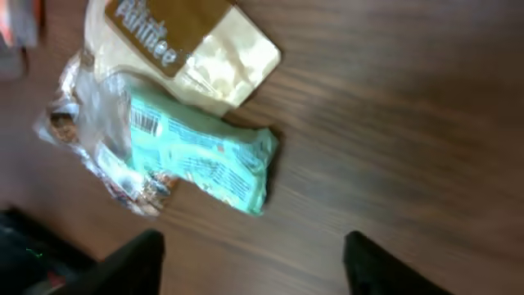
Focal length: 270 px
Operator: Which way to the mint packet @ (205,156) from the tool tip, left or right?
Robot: left
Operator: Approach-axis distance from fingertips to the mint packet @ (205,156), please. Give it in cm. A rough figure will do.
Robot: 10 centimeters
